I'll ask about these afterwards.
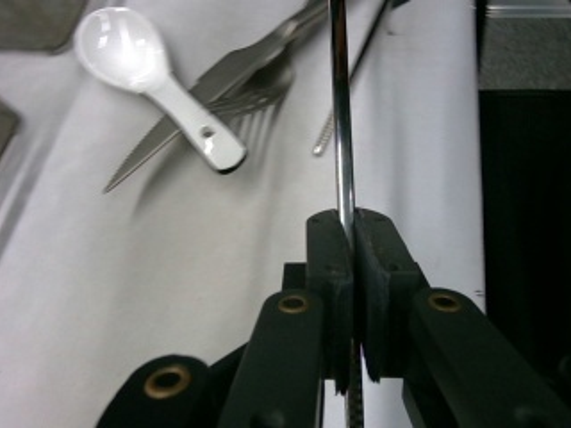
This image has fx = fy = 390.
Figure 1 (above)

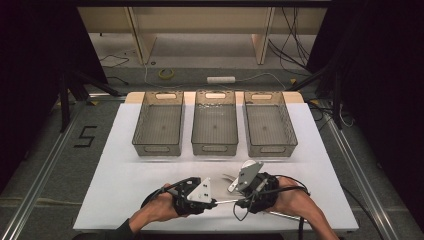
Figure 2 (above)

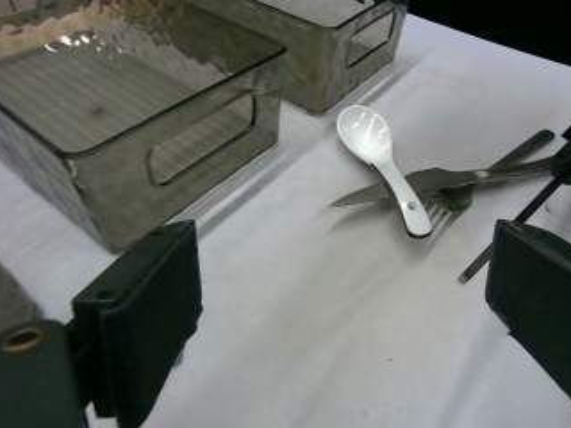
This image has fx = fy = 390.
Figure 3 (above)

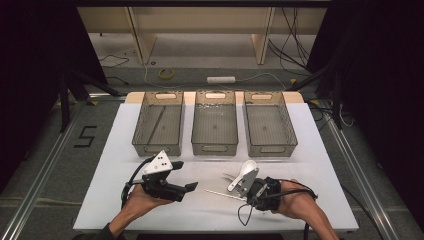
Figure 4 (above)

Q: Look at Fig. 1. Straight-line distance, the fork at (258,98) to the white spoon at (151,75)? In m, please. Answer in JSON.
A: {"estimate_m": 0.058}
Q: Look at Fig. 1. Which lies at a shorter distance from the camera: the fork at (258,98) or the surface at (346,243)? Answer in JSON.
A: {"estimate": "surface at (346,243)"}
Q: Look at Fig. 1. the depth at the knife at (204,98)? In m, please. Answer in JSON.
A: {"estimate_m": 0.192}
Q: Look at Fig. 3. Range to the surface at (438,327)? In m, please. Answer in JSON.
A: {"estimate_m": 0.209}
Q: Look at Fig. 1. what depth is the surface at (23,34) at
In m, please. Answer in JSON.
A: {"estimate_m": 0.234}
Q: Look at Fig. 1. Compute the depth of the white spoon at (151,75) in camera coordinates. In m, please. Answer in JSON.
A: {"estimate_m": 0.207}
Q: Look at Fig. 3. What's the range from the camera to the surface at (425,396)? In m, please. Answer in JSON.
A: {"estimate_m": 0.185}
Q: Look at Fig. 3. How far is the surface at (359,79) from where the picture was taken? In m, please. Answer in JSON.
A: {"estimate_m": 0.360}
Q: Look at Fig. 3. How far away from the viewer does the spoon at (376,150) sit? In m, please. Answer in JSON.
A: {"estimate_m": 0.291}
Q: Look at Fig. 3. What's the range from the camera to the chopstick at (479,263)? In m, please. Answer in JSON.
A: {"estimate_m": 0.236}
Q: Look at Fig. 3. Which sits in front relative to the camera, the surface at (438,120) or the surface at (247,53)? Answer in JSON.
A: {"estimate": "surface at (247,53)"}
